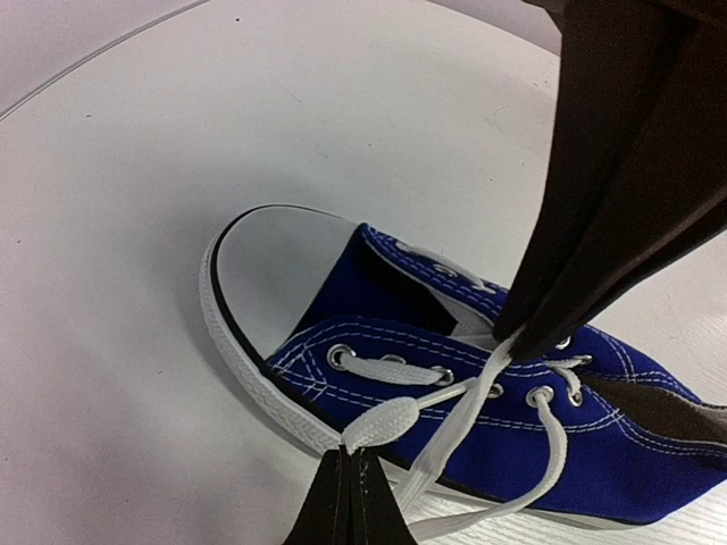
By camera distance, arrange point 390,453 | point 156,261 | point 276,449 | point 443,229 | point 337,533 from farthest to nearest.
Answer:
point 443,229, point 156,261, point 276,449, point 390,453, point 337,533

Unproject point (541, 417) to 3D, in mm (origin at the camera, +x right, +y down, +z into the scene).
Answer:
(63, 51, 112)

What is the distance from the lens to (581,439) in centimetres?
11.5

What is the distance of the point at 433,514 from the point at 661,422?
0.331 ft

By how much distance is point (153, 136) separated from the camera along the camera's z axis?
0.756ft

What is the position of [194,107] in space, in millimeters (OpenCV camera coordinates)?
(-117, -117, 253)

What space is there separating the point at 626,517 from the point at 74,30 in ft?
1.838

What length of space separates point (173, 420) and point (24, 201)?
0.182 metres

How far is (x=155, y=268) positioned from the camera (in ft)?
0.580

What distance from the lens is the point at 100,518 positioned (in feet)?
0.358

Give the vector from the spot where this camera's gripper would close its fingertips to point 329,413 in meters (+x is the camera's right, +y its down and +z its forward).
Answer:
(-0.008, -0.002, 0.031)

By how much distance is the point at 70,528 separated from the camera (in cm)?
10.3

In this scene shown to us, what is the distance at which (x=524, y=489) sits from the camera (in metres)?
0.114

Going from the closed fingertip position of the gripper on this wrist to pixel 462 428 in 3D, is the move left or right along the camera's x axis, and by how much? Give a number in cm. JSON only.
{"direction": "right", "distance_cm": 2.8}

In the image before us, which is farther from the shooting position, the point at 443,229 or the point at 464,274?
the point at 443,229

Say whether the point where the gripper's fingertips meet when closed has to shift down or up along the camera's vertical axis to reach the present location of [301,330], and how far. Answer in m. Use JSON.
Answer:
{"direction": "up", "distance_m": 0.030}

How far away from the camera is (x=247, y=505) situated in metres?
0.125

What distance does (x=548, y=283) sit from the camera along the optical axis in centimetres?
7.3

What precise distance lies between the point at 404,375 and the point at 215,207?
141 millimetres

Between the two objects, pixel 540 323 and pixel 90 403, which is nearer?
pixel 540 323

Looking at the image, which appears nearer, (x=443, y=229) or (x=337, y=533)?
(x=337, y=533)

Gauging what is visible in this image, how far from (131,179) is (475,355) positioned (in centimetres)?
21.3

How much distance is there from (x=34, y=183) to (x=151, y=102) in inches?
4.26

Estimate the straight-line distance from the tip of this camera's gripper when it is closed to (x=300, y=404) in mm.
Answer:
37

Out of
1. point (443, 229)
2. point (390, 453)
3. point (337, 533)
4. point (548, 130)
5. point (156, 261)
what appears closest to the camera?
point (337, 533)

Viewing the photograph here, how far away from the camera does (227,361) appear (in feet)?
0.447

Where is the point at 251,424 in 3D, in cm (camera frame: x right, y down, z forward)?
(-4.1, 6.4, 14.4)
